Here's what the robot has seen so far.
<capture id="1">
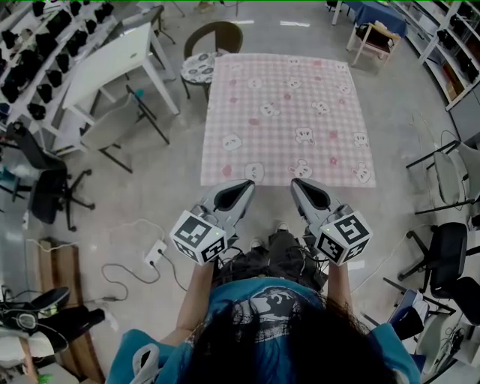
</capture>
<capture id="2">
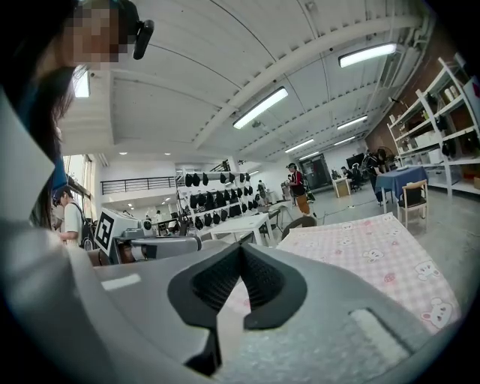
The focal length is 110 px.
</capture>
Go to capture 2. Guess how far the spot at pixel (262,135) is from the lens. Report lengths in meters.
3.38m
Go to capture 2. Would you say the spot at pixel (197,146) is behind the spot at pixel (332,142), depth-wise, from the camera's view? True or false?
false
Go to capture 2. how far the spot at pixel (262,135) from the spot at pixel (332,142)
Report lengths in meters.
3.73m
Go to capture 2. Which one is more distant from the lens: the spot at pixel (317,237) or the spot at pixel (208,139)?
the spot at pixel (208,139)
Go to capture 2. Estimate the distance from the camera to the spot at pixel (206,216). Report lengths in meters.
2.08m
